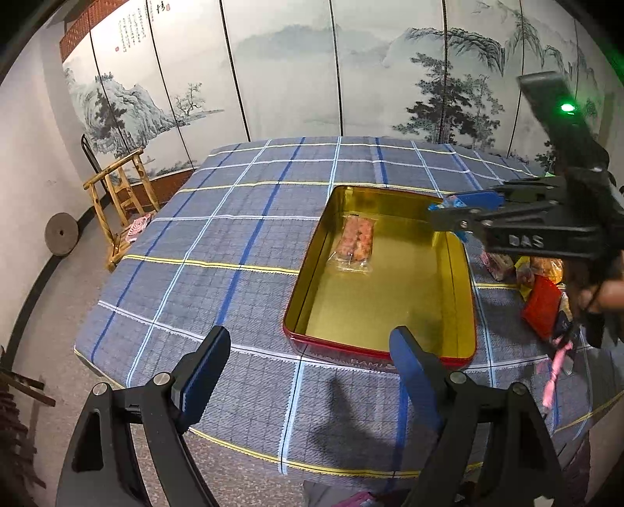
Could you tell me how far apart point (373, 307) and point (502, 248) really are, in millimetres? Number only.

170

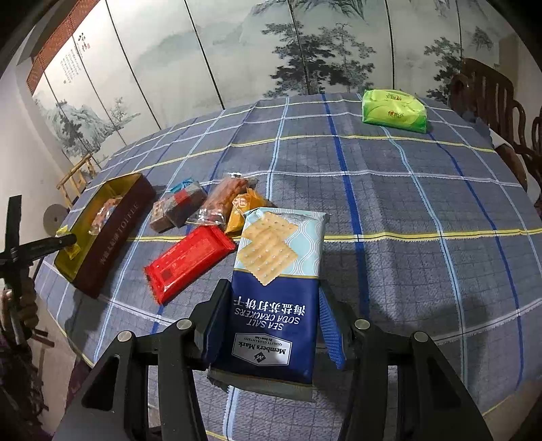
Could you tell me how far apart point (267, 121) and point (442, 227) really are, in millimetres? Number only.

407

